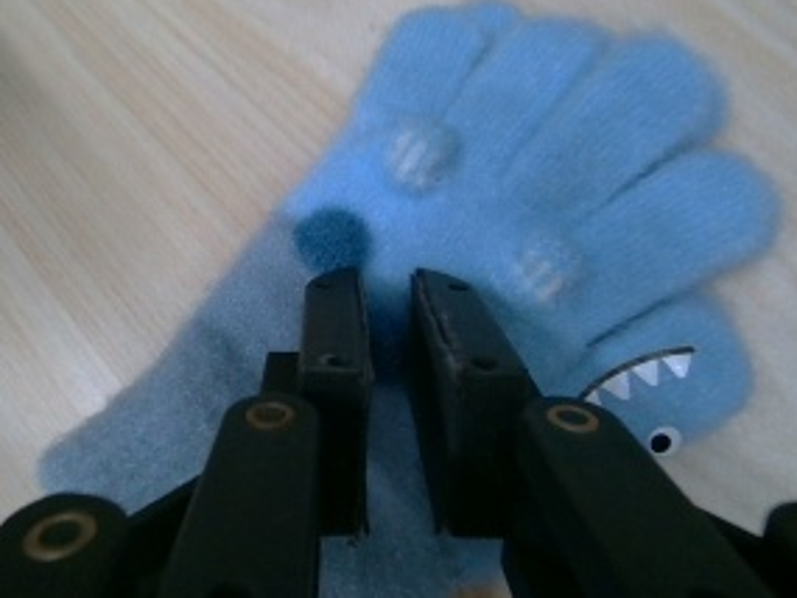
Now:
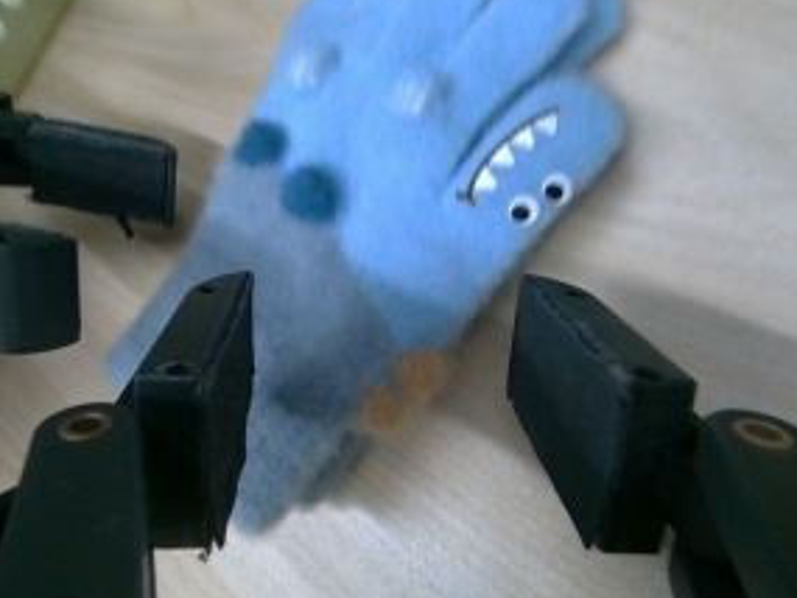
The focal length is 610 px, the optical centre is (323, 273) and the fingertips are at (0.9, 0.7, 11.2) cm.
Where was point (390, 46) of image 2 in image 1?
[525, 175]
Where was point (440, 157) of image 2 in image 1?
[548, 356]
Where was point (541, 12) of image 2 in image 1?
[715, 216]
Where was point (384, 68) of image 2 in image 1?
[513, 204]
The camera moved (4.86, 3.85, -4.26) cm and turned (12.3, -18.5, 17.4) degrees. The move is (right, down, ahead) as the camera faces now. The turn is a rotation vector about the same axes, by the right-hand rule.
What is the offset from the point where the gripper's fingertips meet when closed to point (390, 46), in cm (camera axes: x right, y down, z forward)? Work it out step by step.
In image 1: (525, 175)
Lens distortion: small
With the camera's turn undone = (525, 175) rotated by (-12.3, 18.5, -17.4) degrees = (741, 204)
Disparity in x = 741 − 390 = 351 px
Pixels from centre = 741 − 323 = 418 px
Depth = (focal length × move right − pixels from centre × move ahead) / disparity = (610 × 4.86 − 418 × (-4.26)) / 351 = (2964.6 − (-1780.68)) / 351 = 4745.28 / 351 = 13.5 cm
Right of the camera = (x − centre x) × depth / focal length = (390 − 323) × 13.5 / 610 = 1.5 cm
Down from the camera = (y − centre y) × depth / focal length = (46 − 273) × 13.5 / 610 = -5.0 cm
Offset = (right, down, depth) − fingertips = (1.5, -5.0, 13.5) − (0.9, 0.7, 11.2) = (0.6, -5.7, 2.3) cm
Between the fingers? no
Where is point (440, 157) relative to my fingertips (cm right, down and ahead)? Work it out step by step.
In image 1: (548, 356)
Lens distortion: small
With the camera's turn undone = (548, 356) rotated by (-12.3, 18.5, -17.4) degrees = (872, 400)
Disparity in x = 872 − 440 = 432 px
Pixels from centre = 872 − 323 = 549 px
Depth = (focal length × move right − pixels from centre × move ahead) / disparity = (610 × 4.86 − 549 × (-4.26)) / 432 = (2964.6 − (-2338.74)) / 432 = 5303.34 / 432 = 12.3 cm
Right of the camera = (x − centre x) × depth / focal length = (440 − 323) × 12.3 / 610 = 2.4 cm
Down from the camera = (y − centre y) × depth / focal length = (157 − 273) × 12.3 / 610 = -2.3 cm
Offset = (right, down, depth) − fingertips = (2.4, -2.3, 12.3) − (0.9, 0.7, 11.2) = (1.5, -3.0, 1.1) cm
Between the fingers? no
